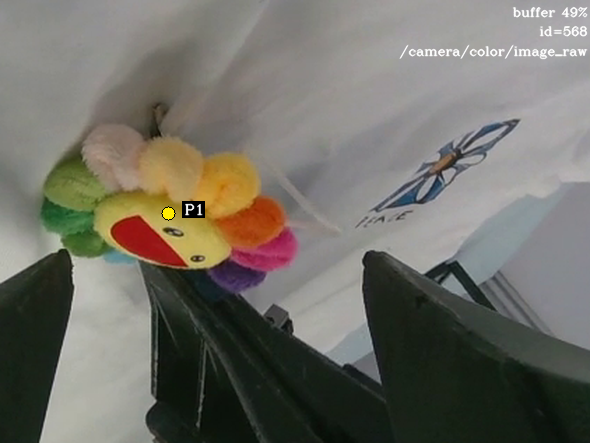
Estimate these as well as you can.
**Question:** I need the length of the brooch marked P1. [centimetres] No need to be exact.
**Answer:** About 7 cm

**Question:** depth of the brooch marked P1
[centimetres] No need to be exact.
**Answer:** About 14 cm

